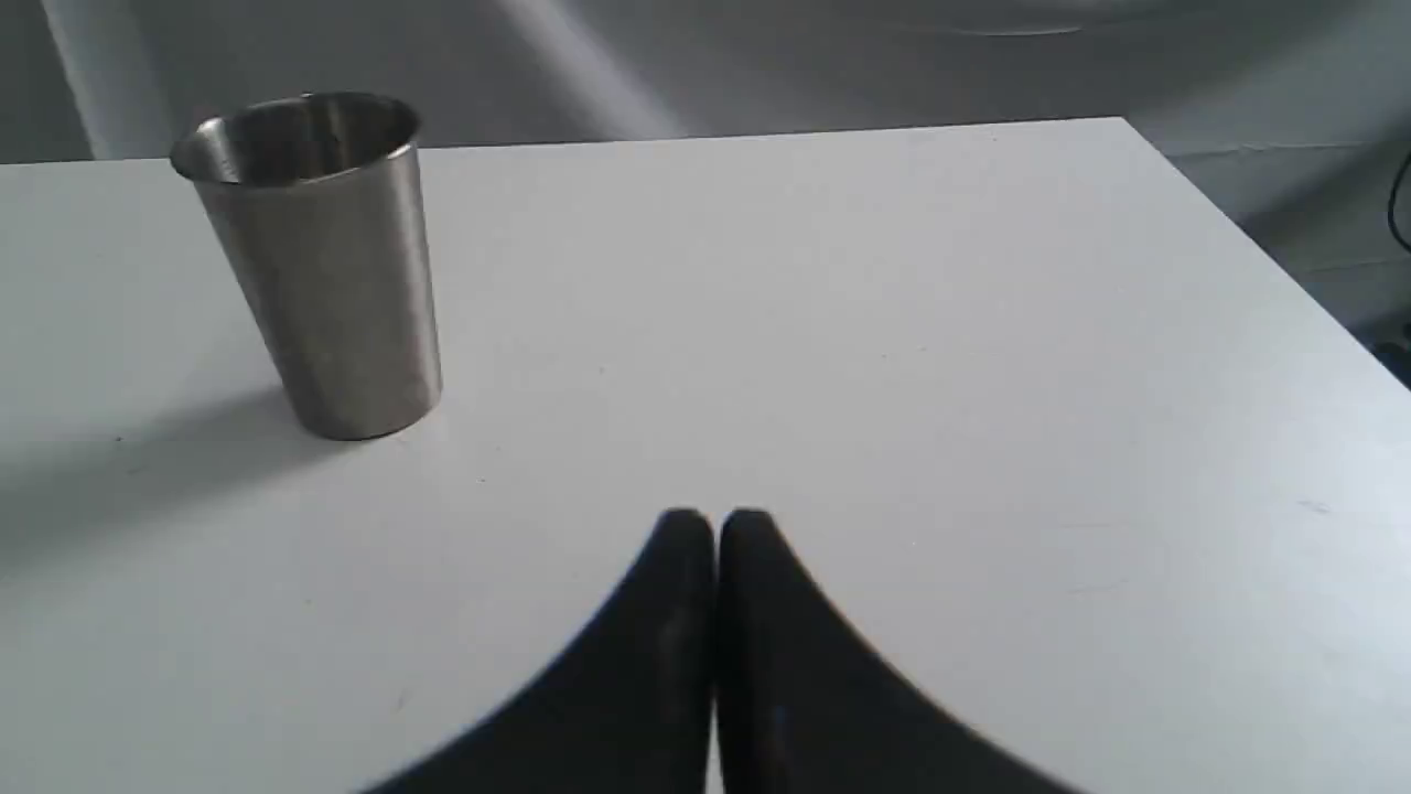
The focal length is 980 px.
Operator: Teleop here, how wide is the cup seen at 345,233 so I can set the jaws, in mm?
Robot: 73 mm
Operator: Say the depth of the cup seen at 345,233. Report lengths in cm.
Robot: 35.5 cm
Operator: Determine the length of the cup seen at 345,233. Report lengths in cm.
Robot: 14.1 cm
